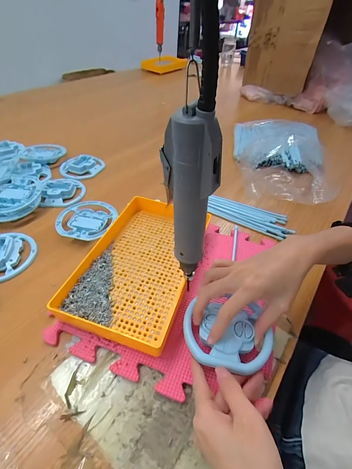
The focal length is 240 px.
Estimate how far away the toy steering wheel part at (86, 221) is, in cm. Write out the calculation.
Edges: (56, 219), (115, 219)
Real size across the line of sight ≈ 11.1 cm
Size in the image = 115 - 56 = 59 px
Distance = focal length * real size / size in the image = 240 * 11.1 / 59 = 45.2 cm
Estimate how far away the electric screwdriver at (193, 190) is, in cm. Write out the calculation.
Edges: (190, 103), (190, 279)
Real size across the line of sight ≈ 16.2 cm
Size in the image = 279 - 103 = 176 px
Distance = focal length * real size / size in the image = 240 * 16.2 / 176 = 22.1 cm
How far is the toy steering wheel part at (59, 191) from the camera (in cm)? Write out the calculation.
Edges: (41, 191), (86, 191)
Real size across the line of sight ≈ 9.5 cm
Size in the image = 86 - 41 = 45 px
Distance = focal length * real size / size in the image = 240 * 9.5 / 45 = 50.7 cm
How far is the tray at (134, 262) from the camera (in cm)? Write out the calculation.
Edges: (153, 199), (101, 336)
Real size across the line of sight ≈ 23.0 cm
Size in the image = sqrt((153 - 101)^2 + (336 - 199)^2) = 147 px
Distance = focal length * real size / size in the image = 240 * 23.0 / 147 = 37.6 cm
